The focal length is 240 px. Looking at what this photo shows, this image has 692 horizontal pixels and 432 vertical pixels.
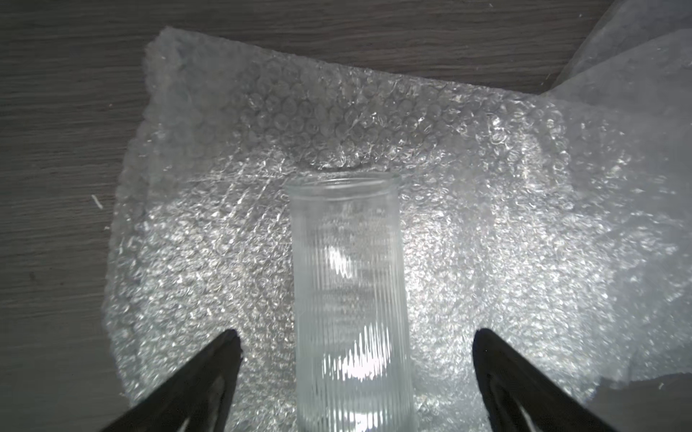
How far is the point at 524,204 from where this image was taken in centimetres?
17.5

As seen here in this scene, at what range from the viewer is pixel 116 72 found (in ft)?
0.471

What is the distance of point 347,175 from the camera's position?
0.160 m

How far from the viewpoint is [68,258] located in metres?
0.165

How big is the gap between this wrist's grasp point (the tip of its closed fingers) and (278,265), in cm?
9.6

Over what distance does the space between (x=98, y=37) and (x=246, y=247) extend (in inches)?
5.56

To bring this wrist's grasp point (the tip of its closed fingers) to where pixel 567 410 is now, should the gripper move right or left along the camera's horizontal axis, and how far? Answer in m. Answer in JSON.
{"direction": "right", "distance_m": 0.053}

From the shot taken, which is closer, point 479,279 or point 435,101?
point 435,101

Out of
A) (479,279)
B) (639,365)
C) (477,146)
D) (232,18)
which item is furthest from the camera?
(639,365)

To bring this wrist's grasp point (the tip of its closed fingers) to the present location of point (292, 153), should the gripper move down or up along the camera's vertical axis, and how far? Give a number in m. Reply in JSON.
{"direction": "up", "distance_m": 0.084}

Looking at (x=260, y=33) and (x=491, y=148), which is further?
(x=491, y=148)

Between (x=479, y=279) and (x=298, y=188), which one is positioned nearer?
(x=298, y=188)

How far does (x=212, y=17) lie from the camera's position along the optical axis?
0.141 meters

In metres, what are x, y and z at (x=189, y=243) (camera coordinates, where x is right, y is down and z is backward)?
(-0.111, 0.023, -0.165)

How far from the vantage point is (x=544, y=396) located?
0.064m

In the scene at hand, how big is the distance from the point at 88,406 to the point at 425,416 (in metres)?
0.288

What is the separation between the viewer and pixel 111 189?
0.158 m

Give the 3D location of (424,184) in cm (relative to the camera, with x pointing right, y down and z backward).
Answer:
(4.9, -1.5, -16.5)

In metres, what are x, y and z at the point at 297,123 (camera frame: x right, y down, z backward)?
(-0.035, -0.050, -0.154)

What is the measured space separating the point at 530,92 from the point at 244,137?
19.2 centimetres

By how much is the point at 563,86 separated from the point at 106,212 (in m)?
0.319

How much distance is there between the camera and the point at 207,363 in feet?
0.253

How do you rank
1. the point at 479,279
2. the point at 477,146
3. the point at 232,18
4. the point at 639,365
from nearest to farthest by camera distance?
the point at 232,18
the point at 477,146
the point at 479,279
the point at 639,365

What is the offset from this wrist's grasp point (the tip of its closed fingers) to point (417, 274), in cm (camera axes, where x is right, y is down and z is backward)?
(5.0, -0.2, -9.1)

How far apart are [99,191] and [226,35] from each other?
126mm

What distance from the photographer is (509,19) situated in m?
0.154

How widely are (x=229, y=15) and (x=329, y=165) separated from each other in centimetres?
9.9
